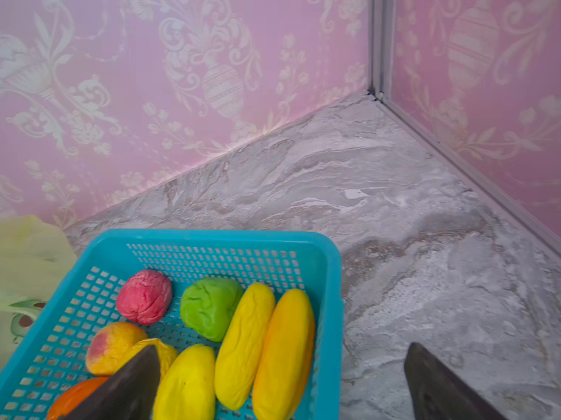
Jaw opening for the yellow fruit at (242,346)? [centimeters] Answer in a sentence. The real width of the yellow fruit at (242,346) is roughly 4.3 cm.
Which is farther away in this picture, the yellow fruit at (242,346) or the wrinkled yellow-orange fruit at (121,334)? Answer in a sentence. Seen from the camera, of the yellow fruit at (242,346) and the wrinkled yellow-orange fruit at (121,334) the further one is the wrinkled yellow-orange fruit.
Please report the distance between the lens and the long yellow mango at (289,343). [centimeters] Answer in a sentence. The long yellow mango at (289,343) sits 25.3 cm from the camera.
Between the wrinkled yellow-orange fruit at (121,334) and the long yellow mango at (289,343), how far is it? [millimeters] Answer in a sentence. In the real scene, the long yellow mango at (289,343) and the wrinkled yellow-orange fruit at (121,334) are separated by 216 mm, point to point.
